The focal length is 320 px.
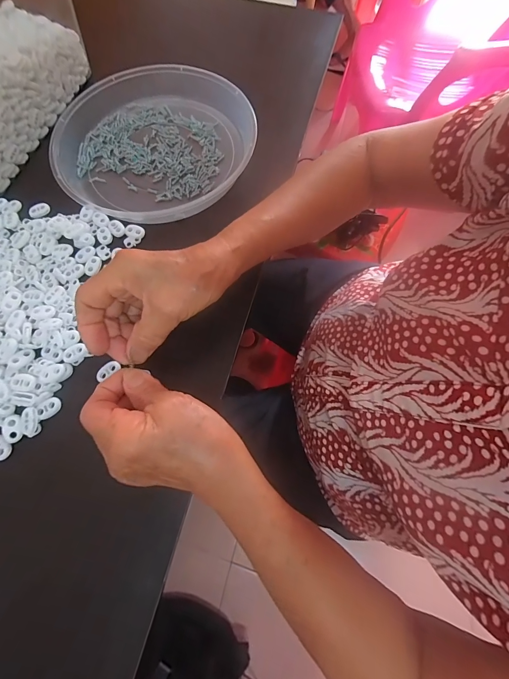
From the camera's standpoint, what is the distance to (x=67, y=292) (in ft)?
1.032

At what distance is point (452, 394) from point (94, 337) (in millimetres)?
245

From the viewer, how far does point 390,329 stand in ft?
0.871

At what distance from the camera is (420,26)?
87.8cm

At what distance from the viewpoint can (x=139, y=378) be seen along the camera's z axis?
0.250 metres

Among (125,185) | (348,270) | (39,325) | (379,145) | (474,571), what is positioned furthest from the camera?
(348,270)

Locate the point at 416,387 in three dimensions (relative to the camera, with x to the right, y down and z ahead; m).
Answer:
(0.113, 0.029, 0.240)

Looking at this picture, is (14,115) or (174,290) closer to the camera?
(174,290)

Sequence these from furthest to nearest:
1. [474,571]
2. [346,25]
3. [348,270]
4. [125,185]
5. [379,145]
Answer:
[346,25], [348,270], [125,185], [379,145], [474,571]

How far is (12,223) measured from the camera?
331mm

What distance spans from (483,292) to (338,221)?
14.3 cm

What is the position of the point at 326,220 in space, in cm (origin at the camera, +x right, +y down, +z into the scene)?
(6.9, -11.8, 29.5)

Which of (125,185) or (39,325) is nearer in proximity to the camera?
(39,325)

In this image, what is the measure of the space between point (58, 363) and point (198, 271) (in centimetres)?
17.6

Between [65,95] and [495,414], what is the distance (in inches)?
22.22

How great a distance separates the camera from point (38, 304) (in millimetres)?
308

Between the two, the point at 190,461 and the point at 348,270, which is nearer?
the point at 190,461

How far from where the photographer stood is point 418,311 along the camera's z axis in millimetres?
244

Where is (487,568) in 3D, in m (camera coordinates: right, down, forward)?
(0.123, 0.116, 0.200)

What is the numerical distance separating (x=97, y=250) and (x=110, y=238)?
0.76 inches

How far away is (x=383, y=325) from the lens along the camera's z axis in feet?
0.902

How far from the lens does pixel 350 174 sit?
0.884 ft

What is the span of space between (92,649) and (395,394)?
0.948ft
